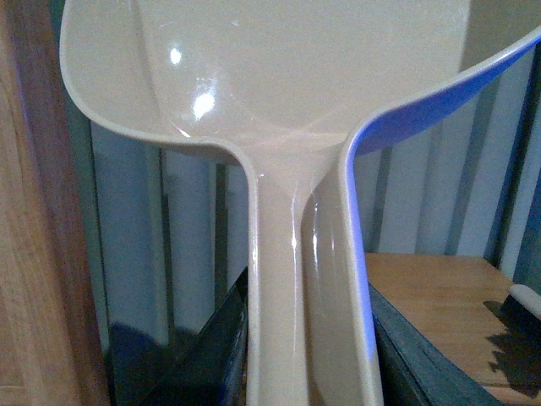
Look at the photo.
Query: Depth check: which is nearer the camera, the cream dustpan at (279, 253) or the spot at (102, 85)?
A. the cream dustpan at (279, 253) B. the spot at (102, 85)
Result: A
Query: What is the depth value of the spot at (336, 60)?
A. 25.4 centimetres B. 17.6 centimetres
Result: B
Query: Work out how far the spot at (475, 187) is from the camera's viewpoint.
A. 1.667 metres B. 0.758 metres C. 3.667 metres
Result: B
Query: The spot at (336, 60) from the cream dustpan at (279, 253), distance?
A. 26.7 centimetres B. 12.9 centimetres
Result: B
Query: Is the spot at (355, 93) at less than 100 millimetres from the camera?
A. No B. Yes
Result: A
